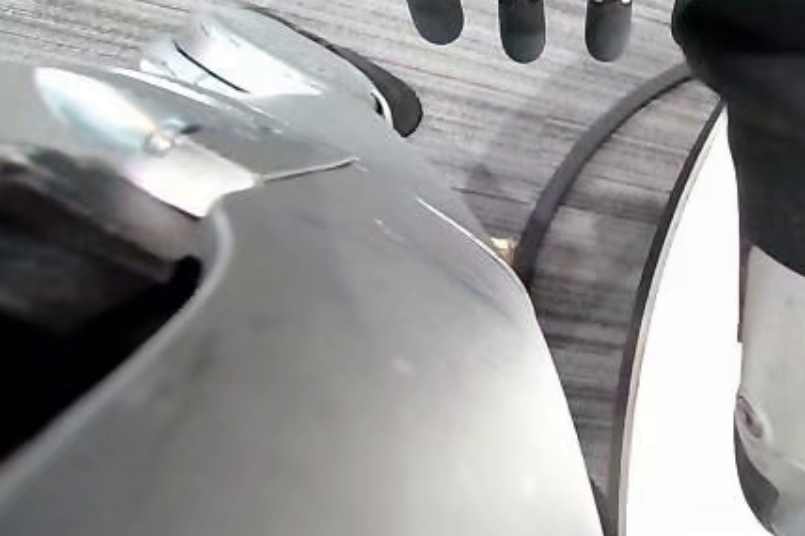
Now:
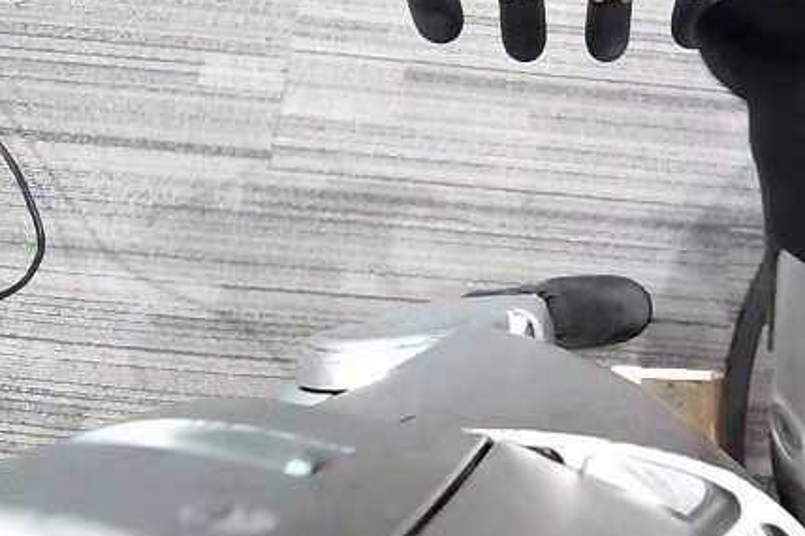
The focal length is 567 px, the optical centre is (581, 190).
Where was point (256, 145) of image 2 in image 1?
out of view
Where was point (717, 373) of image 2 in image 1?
[513, 242]
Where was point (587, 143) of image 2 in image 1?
hidden
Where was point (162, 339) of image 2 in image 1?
out of view
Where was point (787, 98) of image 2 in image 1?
on the gripper
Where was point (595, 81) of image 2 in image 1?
out of view
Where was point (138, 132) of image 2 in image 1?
out of view
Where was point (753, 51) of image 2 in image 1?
on the gripper
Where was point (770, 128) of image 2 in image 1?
on the gripper
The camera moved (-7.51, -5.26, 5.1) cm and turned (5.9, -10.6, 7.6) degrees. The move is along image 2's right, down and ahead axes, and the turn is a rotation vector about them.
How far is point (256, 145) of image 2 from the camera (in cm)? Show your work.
In image 1: out of view, so can't triangulate
Estimated depth ≈ 55.7 cm
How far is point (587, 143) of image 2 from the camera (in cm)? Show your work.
In image 1: hidden, so can't triangulate
Estimated depth ≈ 56.1 cm
